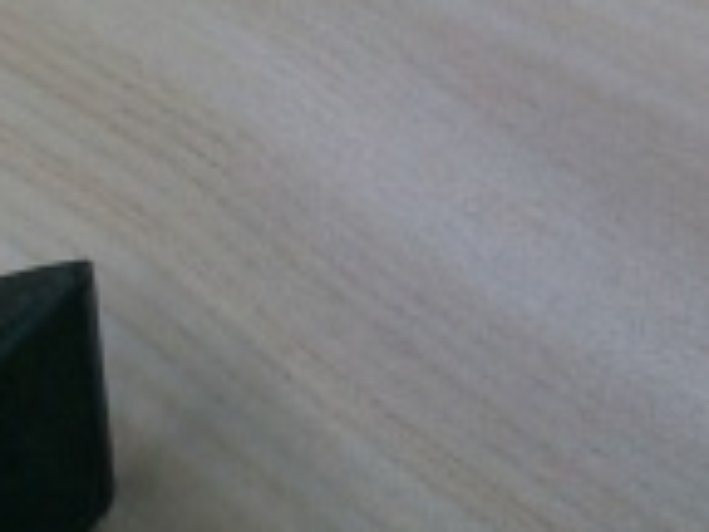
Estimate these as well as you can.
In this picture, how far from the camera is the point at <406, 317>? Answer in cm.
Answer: 10.8 cm
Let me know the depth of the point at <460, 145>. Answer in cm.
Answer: 11.5 cm
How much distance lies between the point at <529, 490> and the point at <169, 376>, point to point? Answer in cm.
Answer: 3.7 cm
